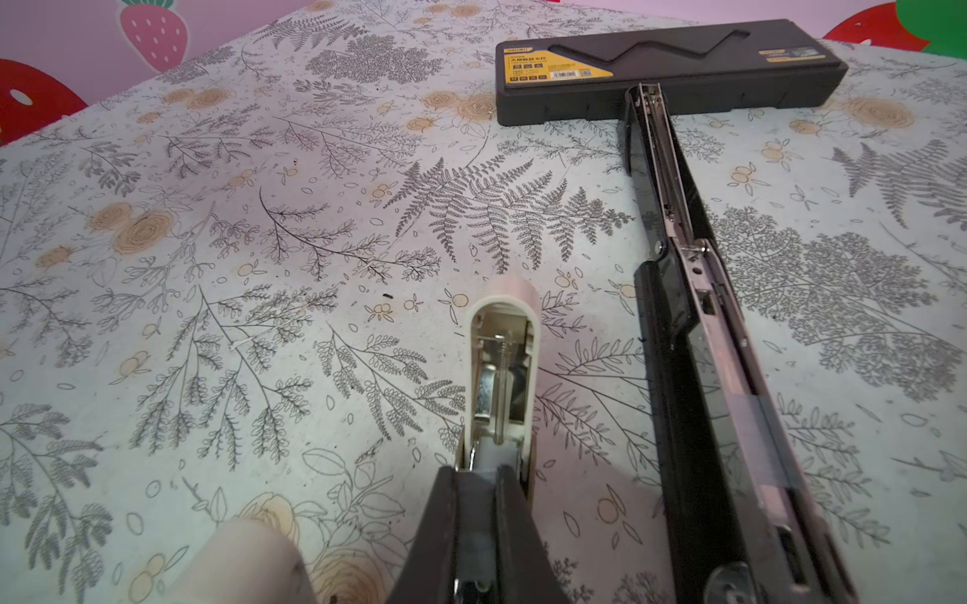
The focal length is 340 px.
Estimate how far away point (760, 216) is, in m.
0.199
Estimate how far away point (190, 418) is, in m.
0.157
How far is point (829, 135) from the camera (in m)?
0.236
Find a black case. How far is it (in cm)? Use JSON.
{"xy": [757, 64], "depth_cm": 24.6}
